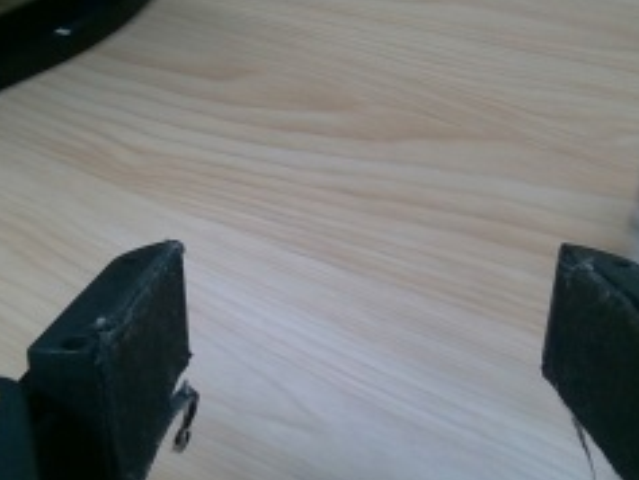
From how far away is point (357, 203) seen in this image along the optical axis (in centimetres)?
19.9

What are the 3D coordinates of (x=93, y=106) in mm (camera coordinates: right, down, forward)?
(-92, -54, 239)

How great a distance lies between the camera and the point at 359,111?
23.4cm

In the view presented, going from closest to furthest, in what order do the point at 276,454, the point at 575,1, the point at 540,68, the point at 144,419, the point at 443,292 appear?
1. the point at 144,419
2. the point at 276,454
3. the point at 443,292
4. the point at 540,68
5. the point at 575,1

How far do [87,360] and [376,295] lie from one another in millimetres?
115

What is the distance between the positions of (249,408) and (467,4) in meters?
0.235

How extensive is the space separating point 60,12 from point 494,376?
9.73 inches

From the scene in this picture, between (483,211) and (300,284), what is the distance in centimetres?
6.8

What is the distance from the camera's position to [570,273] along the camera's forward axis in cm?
9.1

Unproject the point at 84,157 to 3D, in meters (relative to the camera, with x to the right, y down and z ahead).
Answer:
(-0.087, -0.030, 0.217)

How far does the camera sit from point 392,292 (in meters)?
0.174

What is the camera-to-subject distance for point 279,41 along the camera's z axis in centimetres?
27.2

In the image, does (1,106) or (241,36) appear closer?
(1,106)

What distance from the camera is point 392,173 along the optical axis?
209 mm

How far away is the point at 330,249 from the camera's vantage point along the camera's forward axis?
185 millimetres

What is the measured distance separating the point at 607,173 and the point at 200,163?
5.74 inches

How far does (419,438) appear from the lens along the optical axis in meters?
0.144

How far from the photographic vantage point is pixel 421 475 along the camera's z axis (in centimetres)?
13.8

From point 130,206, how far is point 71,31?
4.45 inches

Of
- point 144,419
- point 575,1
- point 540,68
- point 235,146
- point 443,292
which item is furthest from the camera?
point 575,1

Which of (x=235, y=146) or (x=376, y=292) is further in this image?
(x=235, y=146)

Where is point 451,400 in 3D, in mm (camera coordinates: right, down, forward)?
(34, 42, 151)
